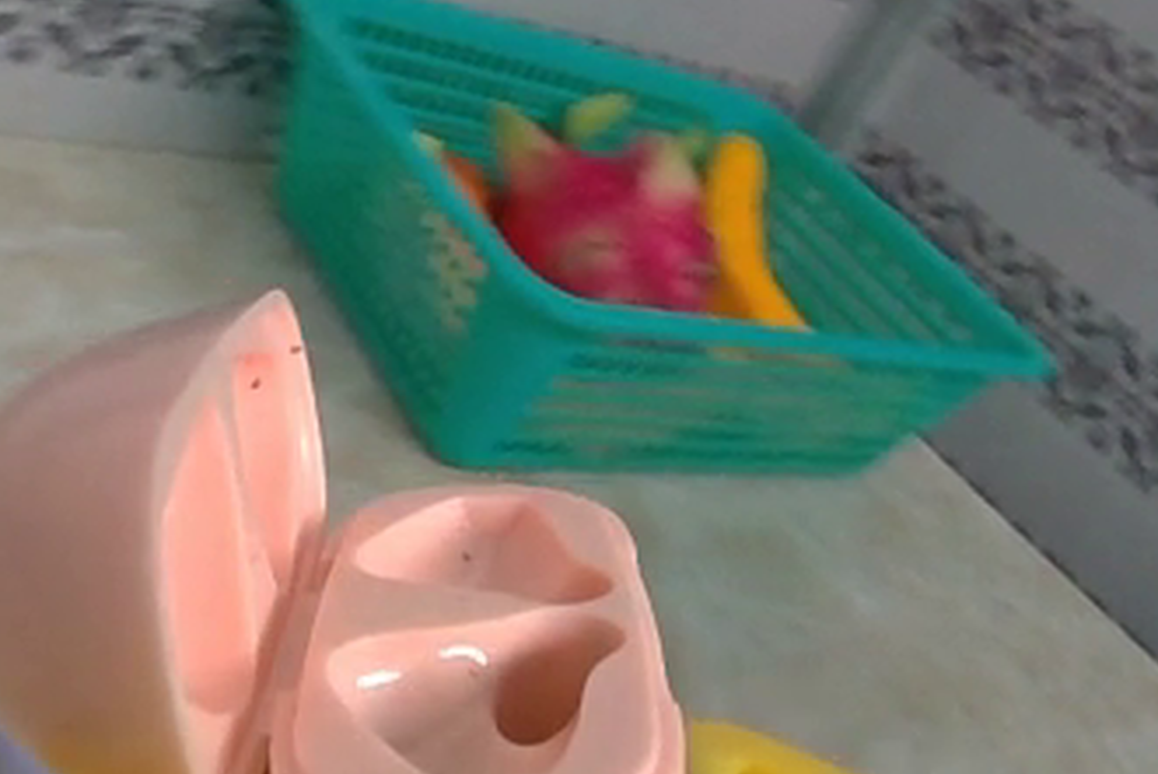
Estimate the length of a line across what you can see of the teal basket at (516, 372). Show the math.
Real size ≈ 34.3 cm
Opposite edges: (282, 188), (991, 381)
Size in the image = sqrt((991 - 282)^2 + (381 - 188)^2) = 735 px
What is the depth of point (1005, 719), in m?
0.585
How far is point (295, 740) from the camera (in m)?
0.065
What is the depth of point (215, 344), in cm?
7.7
